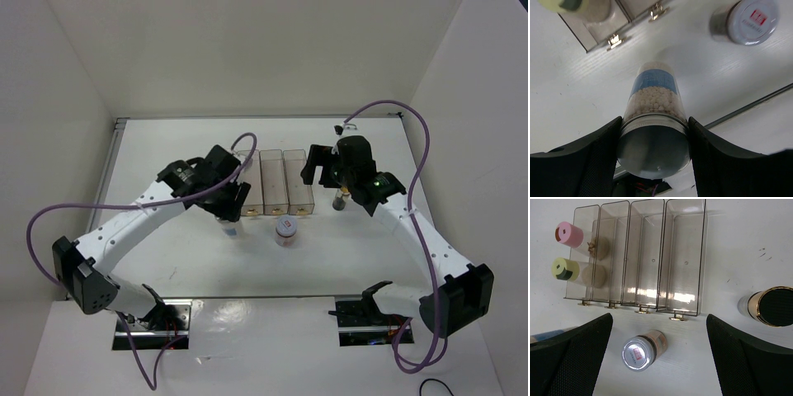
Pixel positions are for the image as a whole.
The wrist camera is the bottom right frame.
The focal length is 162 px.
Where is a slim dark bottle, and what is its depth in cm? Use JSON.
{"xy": [772, 306], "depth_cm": 15.8}
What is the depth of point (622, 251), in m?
0.41
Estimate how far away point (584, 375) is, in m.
0.10
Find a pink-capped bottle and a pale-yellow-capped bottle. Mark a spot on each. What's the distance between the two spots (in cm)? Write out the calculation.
Pink-capped bottle: at (569, 234), depth ~ 32.7 cm
Pale-yellow-capped bottle: at (565, 269), depth ~ 32.6 cm
Gap in the image plane ~ 7.2 cm
Depth gap = 32.7 - 32.6 = 0.1 cm
Total distance = sqrt(gap in the image plane**2 + depth gap**2) = sqrt(7.2**2 + 0.1**2) = 7.2 cm
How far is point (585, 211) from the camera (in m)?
0.40
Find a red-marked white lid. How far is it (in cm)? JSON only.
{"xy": [637, 351], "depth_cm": 28.4}
